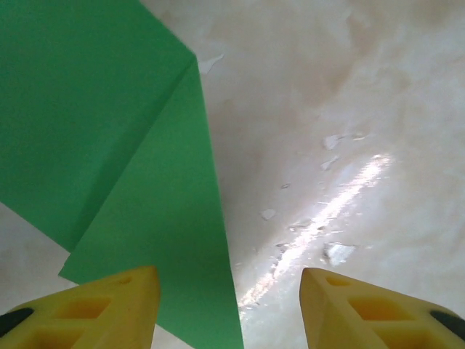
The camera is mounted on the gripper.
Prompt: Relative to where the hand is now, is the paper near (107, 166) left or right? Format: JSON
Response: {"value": "left"}

